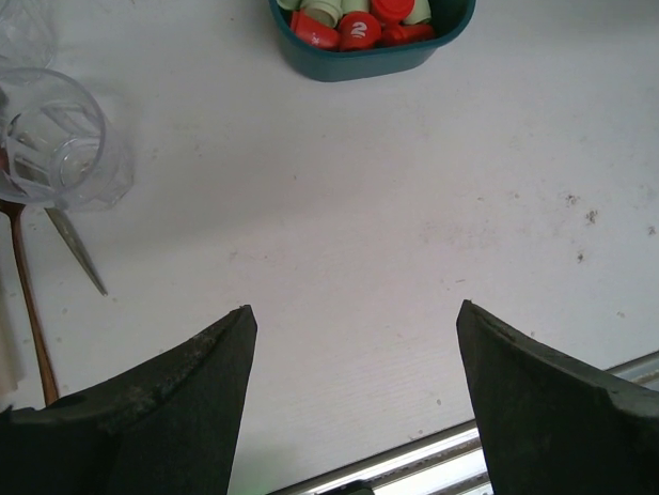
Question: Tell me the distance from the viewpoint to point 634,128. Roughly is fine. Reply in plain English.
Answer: The distance from the camera to point 634,128 is 0.41 metres.

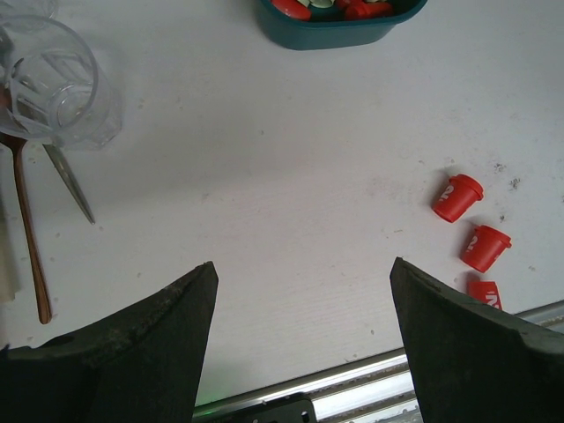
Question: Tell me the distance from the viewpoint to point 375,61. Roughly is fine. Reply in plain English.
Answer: The distance from the camera to point 375,61 is 0.36 metres.

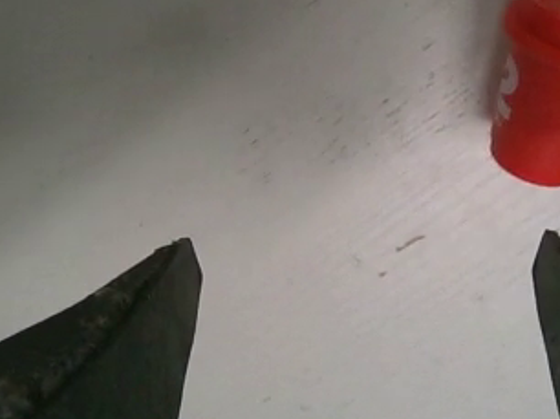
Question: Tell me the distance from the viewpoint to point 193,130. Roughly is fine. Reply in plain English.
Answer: The distance from the camera to point 193,130 is 0.21 metres.

